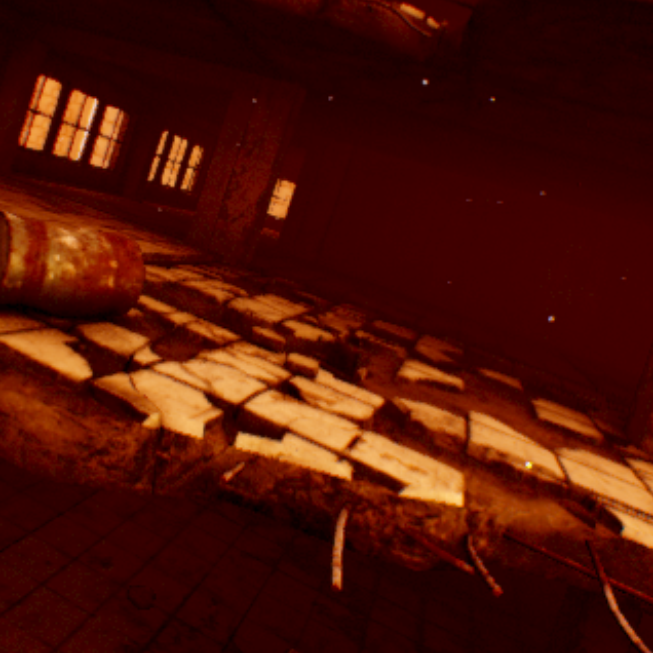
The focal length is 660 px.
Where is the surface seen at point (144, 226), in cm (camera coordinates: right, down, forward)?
(-279, -153, 965)

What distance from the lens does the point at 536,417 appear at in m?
5.88

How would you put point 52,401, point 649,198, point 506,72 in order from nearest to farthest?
1. point 52,401
2. point 506,72
3. point 649,198

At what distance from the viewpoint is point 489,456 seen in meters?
4.30

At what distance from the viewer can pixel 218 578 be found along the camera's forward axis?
7.42m

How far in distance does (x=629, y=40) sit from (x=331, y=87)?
14.7 ft

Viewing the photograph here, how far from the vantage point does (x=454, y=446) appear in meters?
4.33

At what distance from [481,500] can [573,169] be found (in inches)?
277

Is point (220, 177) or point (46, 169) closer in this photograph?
point (220, 177)

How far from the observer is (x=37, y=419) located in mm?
2762

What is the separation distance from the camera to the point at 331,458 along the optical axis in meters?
3.18

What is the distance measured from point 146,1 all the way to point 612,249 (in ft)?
32.8

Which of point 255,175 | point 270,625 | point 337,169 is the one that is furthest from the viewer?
point 337,169

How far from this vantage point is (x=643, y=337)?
13268 mm

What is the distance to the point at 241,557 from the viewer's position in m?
7.98

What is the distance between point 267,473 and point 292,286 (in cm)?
618

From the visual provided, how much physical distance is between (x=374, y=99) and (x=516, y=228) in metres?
5.76

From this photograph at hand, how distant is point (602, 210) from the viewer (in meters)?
12.7

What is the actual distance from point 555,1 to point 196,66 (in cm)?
636

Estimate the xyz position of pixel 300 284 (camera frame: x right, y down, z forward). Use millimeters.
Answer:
(-405, -645, 9439)

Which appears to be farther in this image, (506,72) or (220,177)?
(220,177)

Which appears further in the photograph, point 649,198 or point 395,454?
point 649,198

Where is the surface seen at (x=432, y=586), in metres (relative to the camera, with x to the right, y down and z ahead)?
(1.21, 3.13, 9.20)
